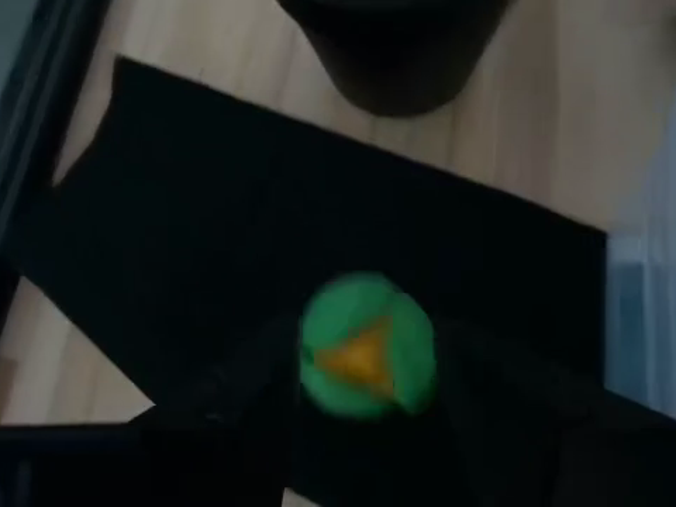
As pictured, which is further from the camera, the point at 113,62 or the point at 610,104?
the point at 113,62

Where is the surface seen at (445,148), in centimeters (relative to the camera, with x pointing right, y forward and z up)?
(5.6, 24.2, 5.5)

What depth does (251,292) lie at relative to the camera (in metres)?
0.228

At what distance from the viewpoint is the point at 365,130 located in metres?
0.250

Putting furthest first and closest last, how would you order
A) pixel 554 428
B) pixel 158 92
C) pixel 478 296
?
pixel 158 92 → pixel 478 296 → pixel 554 428

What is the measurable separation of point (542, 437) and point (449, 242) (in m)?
0.162

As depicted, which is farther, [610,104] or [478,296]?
[610,104]

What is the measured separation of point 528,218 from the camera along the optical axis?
8.59 inches

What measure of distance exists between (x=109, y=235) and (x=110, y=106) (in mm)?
82

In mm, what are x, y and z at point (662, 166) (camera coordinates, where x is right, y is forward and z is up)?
(103, 146, 27)

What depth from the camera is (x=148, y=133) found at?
10.13 inches

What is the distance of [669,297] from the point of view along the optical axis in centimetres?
13.2

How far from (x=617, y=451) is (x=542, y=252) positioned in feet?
0.582

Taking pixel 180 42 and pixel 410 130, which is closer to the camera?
pixel 410 130

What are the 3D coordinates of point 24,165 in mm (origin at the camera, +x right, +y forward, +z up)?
(-178, 253, 50)

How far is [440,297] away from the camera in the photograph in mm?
215

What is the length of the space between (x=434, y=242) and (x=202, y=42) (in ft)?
0.624

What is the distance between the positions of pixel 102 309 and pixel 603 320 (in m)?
0.242

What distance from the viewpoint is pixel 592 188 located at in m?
0.225

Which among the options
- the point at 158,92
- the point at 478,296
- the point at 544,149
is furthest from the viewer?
the point at 158,92

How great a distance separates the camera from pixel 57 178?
26.3 cm

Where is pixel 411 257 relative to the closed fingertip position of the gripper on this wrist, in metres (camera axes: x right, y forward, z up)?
(0.028, 0.112, 0.018)

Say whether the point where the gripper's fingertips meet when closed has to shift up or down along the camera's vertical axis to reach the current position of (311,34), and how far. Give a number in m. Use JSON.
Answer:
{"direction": "up", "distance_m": 0.110}

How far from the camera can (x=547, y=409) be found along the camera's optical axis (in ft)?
0.206

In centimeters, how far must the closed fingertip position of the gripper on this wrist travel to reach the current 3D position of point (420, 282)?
11.3

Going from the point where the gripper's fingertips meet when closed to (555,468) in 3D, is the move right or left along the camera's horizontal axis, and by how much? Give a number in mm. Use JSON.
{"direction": "right", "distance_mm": 21}

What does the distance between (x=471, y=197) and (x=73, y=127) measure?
0.236m
